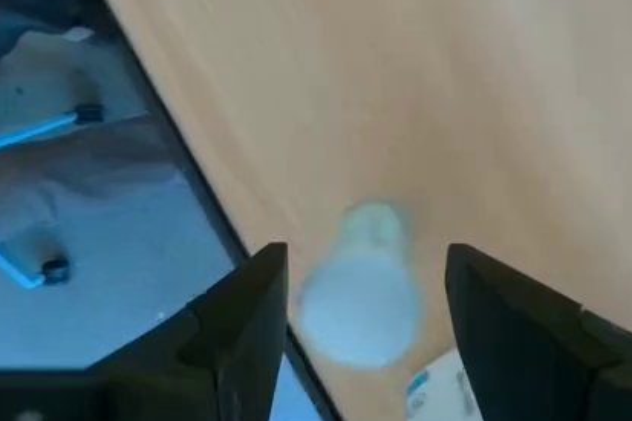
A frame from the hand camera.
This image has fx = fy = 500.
distance gripper fingertips→the white cap near [361, 291]?
0.8 centimeters
distance gripper fingertips→the blue label near [441, 392]?
[A] 3.5 centimeters
[B] 7.6 centimeters
[B]
